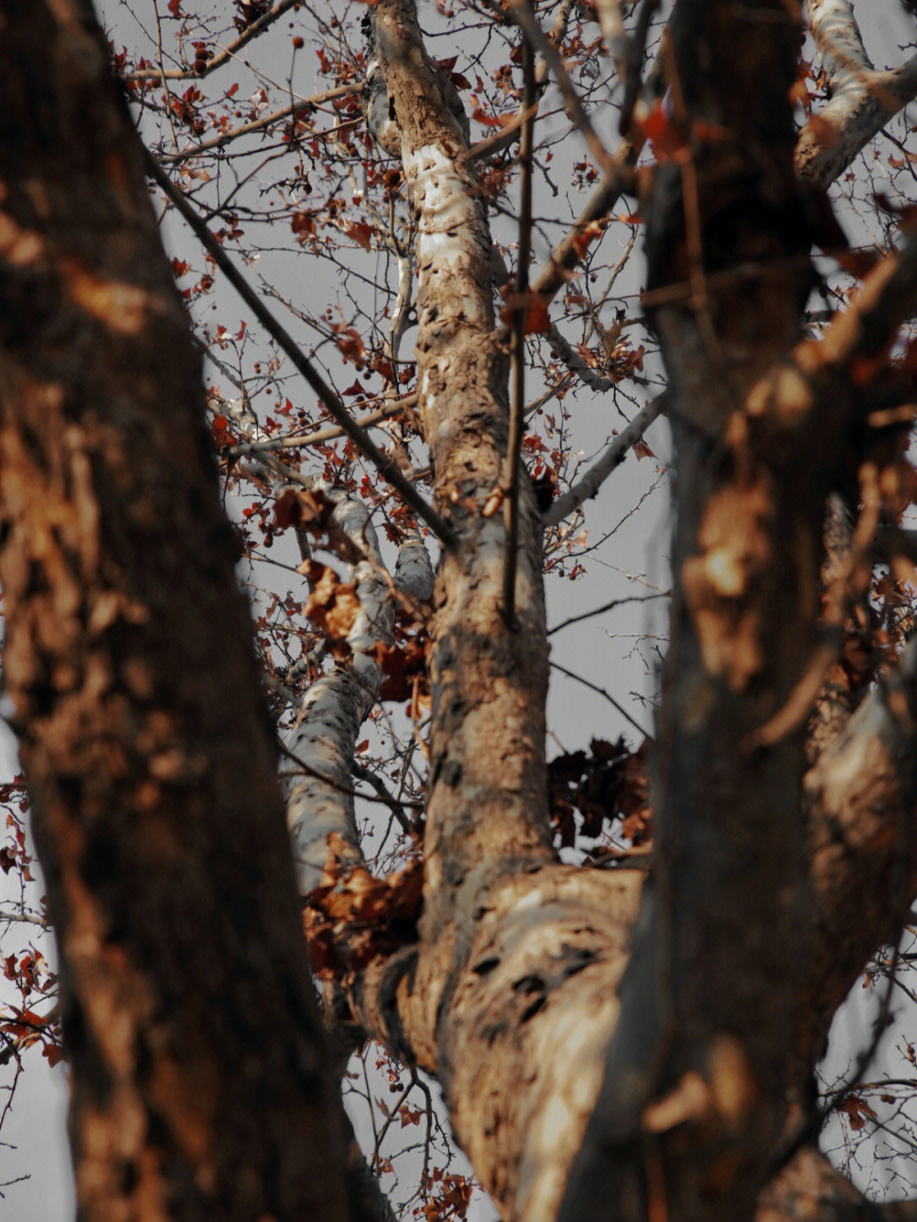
What is the depth value of the thin twig at pixel (518, 350)?
1.49 m
